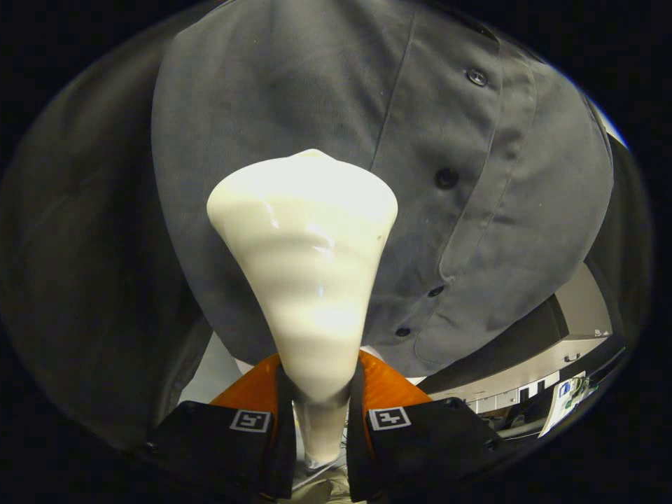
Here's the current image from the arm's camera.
The range from the camera to the garment steamer @ column 304, row 279 is 10.7 cm.
The grey shirt @ column 302, row 92 sits 8.8 cm from the camera.
Looking through the camera, pixel column 468, row 198 is about 13.3 cm away.
Pixel column 181, row 127 lies at roughly 9.2 cm from the camera.
A string stretched from the garment steamer @ column 304, row 279 to the grey shirt @ column 302, row 92 would measure 11.0 cm.
From pixel column 472, row 323 to pixel column 207, row 282 it is 26.6 cm.
Between pixel column 337, row 147 and pixel column 419, row 278, the distance is 12.8 cm.
In the depth comparison of pixel column 419, row 278 and pixel column 337, row 147, the closer one is pixel column 337, row 147.
